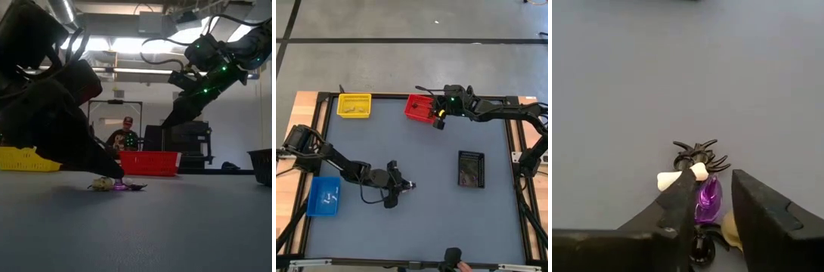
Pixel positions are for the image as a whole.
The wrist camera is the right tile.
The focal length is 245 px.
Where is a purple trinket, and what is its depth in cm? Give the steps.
Location: (706, 205)
Opposite edges: (705, 223), (713, 175)
Span in the image = √((713 - 705)² + (223 - 175)²) = 49 px
True span ≈ 2.2 cm
Depth = focal length · true span / span in the image = 245 · 2.2 / 49 = 11.0 cm
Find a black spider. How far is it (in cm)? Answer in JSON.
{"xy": [697, 155], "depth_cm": 12.4}
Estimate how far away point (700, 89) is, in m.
0.167
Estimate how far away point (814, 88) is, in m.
0.177
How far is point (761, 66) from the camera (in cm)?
18.8
